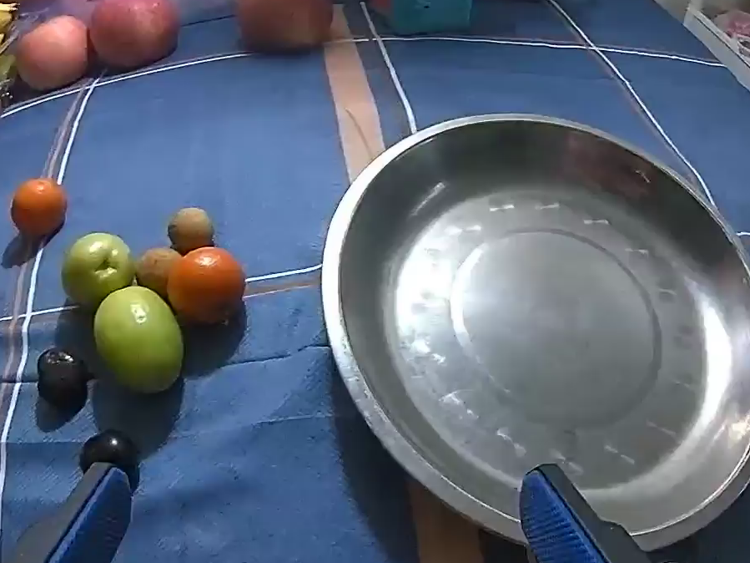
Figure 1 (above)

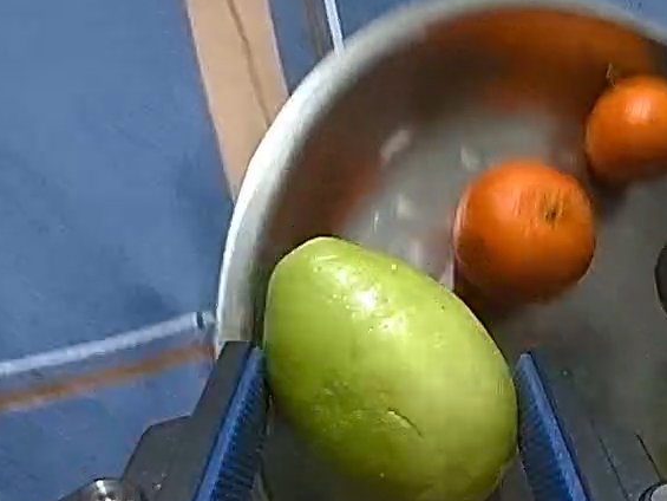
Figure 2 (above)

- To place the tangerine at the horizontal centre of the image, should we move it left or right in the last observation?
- left
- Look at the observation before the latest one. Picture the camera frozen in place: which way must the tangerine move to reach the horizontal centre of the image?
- right
